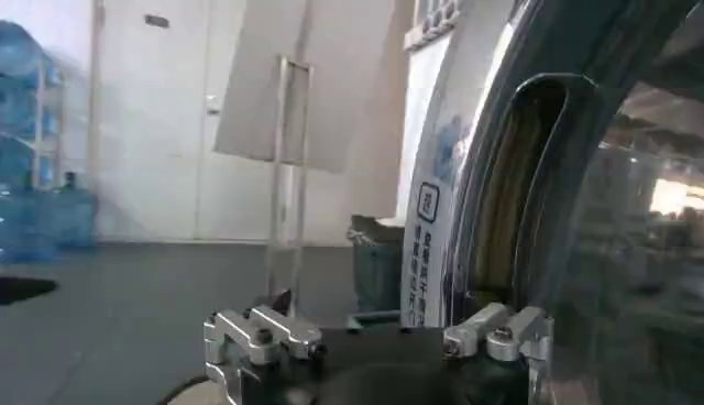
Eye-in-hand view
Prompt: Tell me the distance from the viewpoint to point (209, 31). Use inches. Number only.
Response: 105.2

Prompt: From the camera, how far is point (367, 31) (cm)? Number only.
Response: 139.2

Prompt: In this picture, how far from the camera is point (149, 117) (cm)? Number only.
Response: 258.7

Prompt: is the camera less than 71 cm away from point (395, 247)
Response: no

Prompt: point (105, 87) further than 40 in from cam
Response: yes

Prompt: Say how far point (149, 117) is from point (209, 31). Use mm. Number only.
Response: 772

